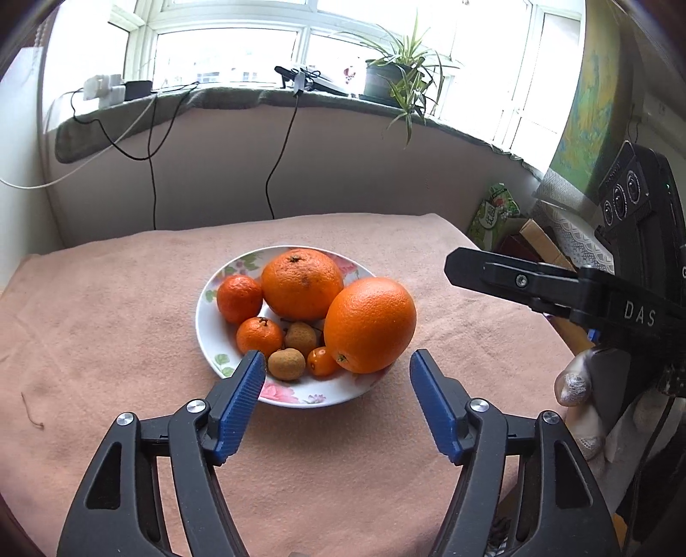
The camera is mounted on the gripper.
<question>From this vantage point, how far off is the white flowered plate at 206,315 in centimeters? Round it.</question>
<answer>20 cm</answer>
<question>Tell me if the large orange at 370,324 is farther away than the point at 333,136. Yes or no?</question>
<answer>No</answer>
<question>I want the one farther from the camera, the point at 385,281 or the point at 234,227.</question>
<answer>The point at 234,227</answer>
<question>Does the gap between the lens and the point at 372,503 exceed 7 cm? Yes or no?</question>
<answer>Yes</answer>
<question>camera to the point at 432,498 distance pls
[centimeters] Round it.</question>
<answer>14 cm</answer>
<question>Nearer to camera: the point at 488,348, or the point at 237,296?</question>
<answer>The point at 237,296</answer>
